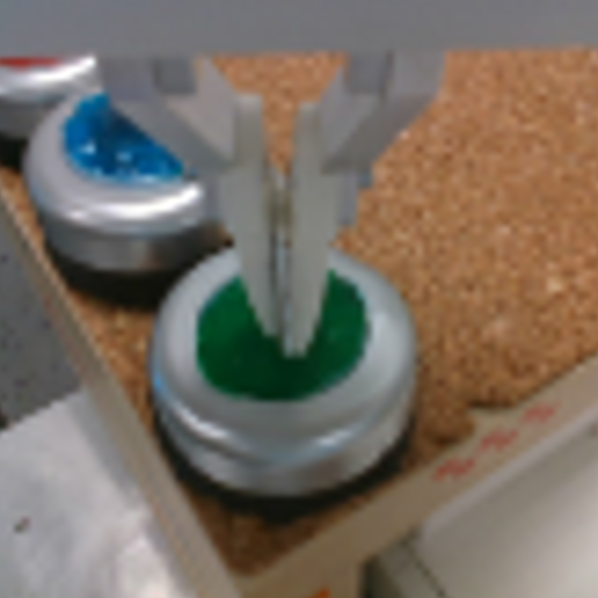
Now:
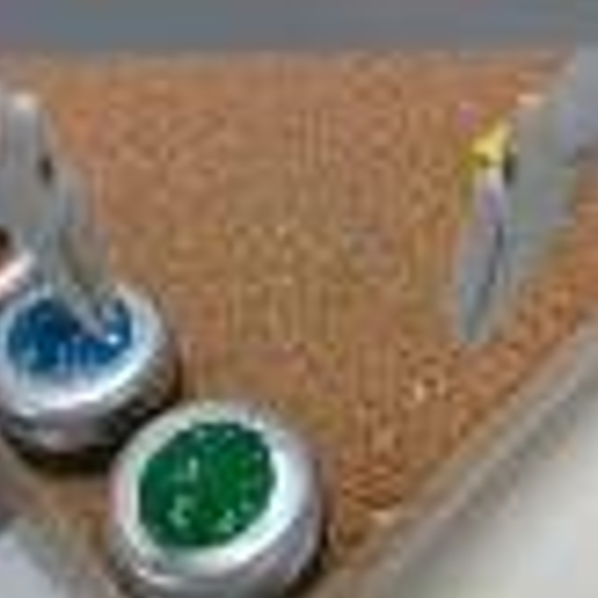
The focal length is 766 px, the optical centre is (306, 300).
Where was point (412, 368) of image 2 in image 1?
[549, 254]
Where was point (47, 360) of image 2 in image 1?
[104, 160]
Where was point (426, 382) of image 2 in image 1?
[565, 273]
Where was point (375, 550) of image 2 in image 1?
[468, 459]
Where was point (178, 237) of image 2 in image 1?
[283, 70]
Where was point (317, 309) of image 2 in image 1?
[437, 171]
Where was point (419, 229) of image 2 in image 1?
[580, 96]
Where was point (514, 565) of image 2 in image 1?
out of view
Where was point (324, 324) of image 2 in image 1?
[444, 188]
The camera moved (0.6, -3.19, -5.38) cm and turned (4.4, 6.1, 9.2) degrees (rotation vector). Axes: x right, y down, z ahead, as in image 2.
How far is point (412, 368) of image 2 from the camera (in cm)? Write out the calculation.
Match in image 1: (549, 254)
Lens distortion: small
With the camera's turn undone = (549, 254) rotated by (-4.4, -6.1, -9.2) degrees = (456, 282)
Shift in y = 282 - 368 = -86 px
Pixels from centre = 282 - 300 = -18 px
Depth = (focal length · move down - pixels from centre · move ahead) / shift = (766 · (-3.19) - (-18) · (-5.38)) / (-86) = (-2443.54 - 96.84) / (-86) = -2540.38 / (-86) = 29.5 cm
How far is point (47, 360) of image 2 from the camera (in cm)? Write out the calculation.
Match in image 1: (104, 160)
Lens distortion: small
With the camera's turn undone = (104, 160) rotated by (-4.4, -6.1, -9.2) degrees = (1, 257)
Shift in y = 257 - 360 = -103 px
Pixels from centre = 257 - 300 = -43 px
Depth = (focal length · move down - pixels from centre · move ahead) / shift = (766 · (-3.19) - (-43) · (-5.38)) / (-103) = (-2443.54 - 231.34) / (-103) = -2674.88 / (-103) = 26.0 cm
